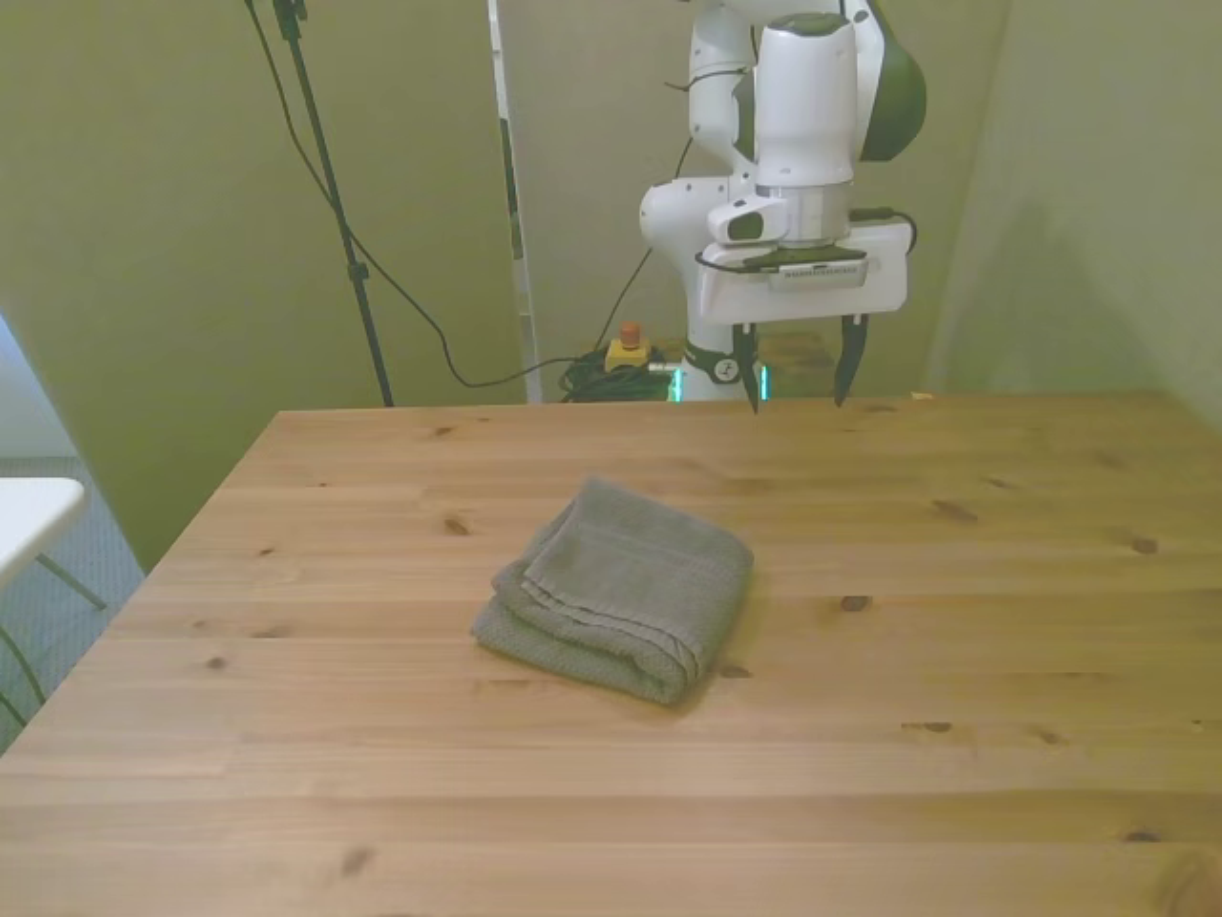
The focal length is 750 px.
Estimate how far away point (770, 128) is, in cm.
63.6
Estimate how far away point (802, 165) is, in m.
0.637
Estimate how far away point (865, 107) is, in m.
0.688
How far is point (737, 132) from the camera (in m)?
0.696
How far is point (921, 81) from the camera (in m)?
0.694
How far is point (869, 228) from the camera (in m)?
0.696
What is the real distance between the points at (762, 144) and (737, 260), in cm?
10.0
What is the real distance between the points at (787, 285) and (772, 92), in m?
0.166
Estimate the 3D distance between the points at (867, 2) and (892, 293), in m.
0.300
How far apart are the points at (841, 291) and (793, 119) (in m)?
0.165
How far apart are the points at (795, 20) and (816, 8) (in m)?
0.201
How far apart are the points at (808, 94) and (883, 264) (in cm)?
17.2
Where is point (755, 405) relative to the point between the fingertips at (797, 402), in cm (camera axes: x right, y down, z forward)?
-4.6, 0.5, -1.1
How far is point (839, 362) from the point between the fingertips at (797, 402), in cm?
5.8
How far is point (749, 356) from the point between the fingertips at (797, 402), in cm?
7.9
